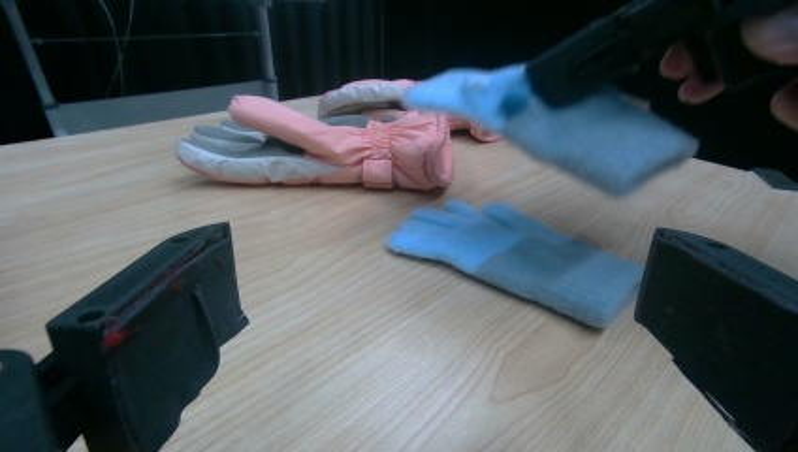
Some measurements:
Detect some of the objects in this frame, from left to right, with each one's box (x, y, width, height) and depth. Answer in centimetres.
1. pink ski glove: [230, 96, 222, 94], 28.1 cm
2. pink ski glove: [318, 79, 185, 62], 40.9 cm

